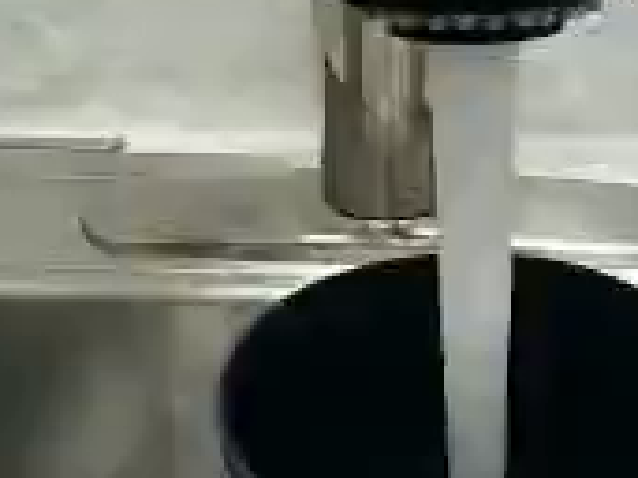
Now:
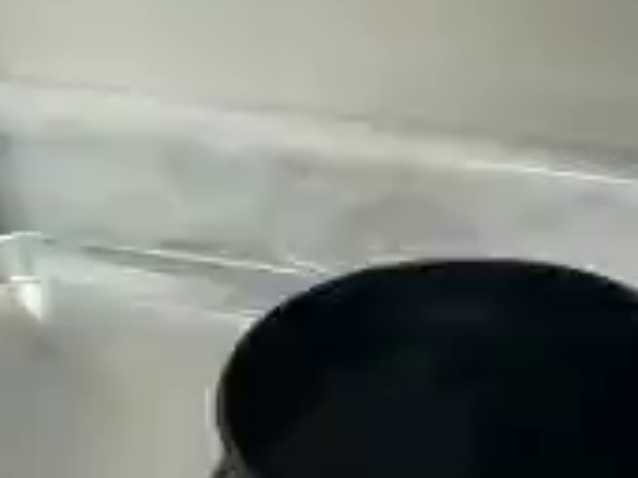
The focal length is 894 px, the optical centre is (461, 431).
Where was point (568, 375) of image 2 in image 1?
moved
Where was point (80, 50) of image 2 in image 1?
out of view
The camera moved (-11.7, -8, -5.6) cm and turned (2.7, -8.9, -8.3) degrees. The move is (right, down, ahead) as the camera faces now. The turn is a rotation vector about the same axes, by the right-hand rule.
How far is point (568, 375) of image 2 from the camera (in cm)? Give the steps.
In image 1: it moved, so can't triangulate
Estimated depth ≈ 15.2 cm
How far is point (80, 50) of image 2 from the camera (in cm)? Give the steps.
In image 1: out of view, so can't triangulate
Estimated depth ≈ 51.8 cm
